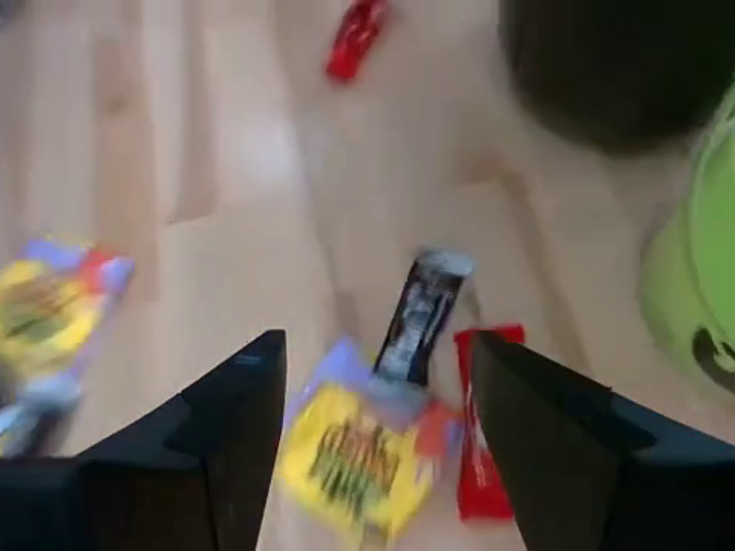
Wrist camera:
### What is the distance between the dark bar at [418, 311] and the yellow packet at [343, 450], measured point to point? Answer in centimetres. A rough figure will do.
8

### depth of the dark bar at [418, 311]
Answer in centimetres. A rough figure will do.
26

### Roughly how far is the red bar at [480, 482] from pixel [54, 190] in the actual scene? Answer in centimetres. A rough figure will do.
31

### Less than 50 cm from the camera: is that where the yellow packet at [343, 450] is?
yep

